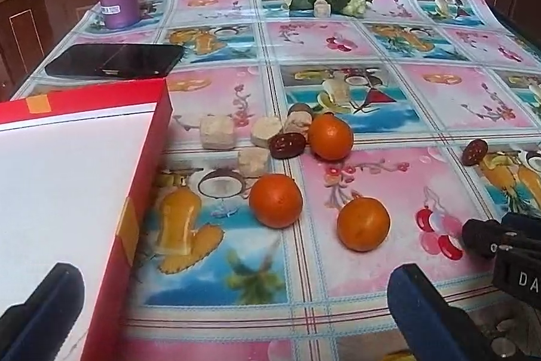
Suppose the arm on whichever side of the frame is closer handles the black phone. Is that the left-side arm?
Yes
Assuming they are the same real size, which would fill less of this camera's frame, the orange fruit located at x=274, y=194 or the black phone?
The black phone
Would a stick that only spans the distance from the camera to the black phone be long enough to touch the orange fruit located at x=274, y=194 from the camera?
Yes
Starting at the orange fruit located at x=274, y=194 and applying the offset to the black phone twice, on which side of the black phone do you land, right or left?
Left
